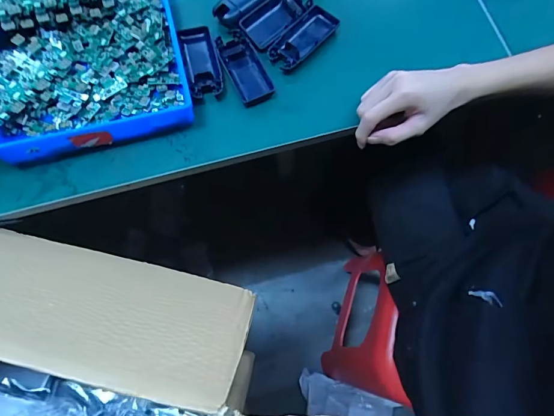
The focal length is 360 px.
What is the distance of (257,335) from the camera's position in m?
1.105

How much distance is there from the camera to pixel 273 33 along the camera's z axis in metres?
0.465

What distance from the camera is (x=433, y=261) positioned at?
1.739ft

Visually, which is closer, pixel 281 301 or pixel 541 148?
pixel 541 148

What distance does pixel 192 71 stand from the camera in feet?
1.485

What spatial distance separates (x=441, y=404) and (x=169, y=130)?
453 millimetres

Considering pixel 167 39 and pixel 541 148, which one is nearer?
pixel 167 39

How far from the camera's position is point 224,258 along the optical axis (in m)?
1.178

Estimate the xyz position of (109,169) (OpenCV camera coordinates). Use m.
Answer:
(-0.201, -0.046, 0.429)

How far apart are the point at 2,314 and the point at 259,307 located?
878 mm

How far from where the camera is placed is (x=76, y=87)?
427 millimetres

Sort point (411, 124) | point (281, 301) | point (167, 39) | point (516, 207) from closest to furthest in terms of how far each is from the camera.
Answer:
point (411, 124) < point (167, 39) < point (516, 207) < point (281, 301)

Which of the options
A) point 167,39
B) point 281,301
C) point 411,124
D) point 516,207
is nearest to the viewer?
point 411,124

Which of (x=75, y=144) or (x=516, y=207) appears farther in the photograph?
(x=516, y=207)

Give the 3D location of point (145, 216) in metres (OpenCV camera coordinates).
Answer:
(-0.395, 0.024, 1.072)

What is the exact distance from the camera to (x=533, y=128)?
511 millimetres

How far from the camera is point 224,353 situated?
29.1cm

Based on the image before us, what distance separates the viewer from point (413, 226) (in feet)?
1.843

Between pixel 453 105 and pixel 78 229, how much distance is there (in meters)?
0.986

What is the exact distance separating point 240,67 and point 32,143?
25.5 cm

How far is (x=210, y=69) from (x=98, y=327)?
32.1 centimetres

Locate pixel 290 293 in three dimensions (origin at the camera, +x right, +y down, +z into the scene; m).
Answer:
(0.042, 0.269, 1.125)

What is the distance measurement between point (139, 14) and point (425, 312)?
553 millimetres
